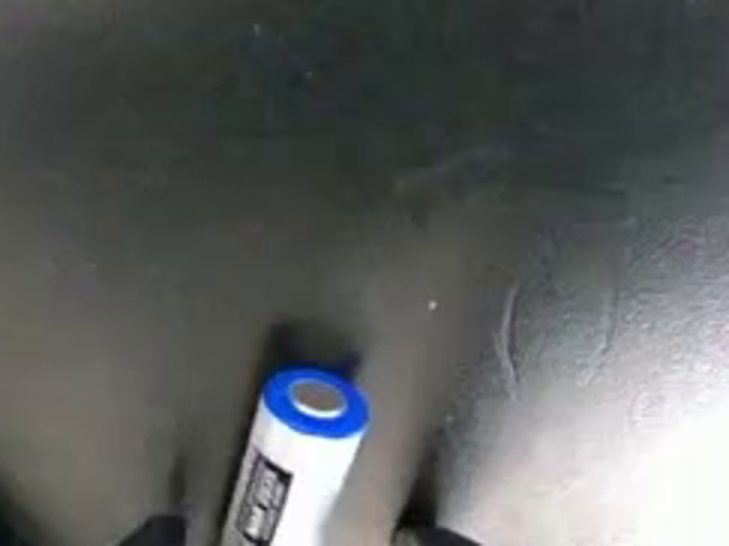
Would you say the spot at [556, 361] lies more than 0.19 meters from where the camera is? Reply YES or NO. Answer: NO.
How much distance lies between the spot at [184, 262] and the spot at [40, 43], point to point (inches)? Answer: About 0.9 inches.
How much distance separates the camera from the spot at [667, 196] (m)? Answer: About 0.091 meters.
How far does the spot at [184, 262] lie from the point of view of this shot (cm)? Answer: About 9.4 centimeters.
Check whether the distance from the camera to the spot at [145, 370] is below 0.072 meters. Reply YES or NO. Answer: NO.
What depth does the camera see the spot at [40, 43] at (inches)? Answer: About 3.3 inches.
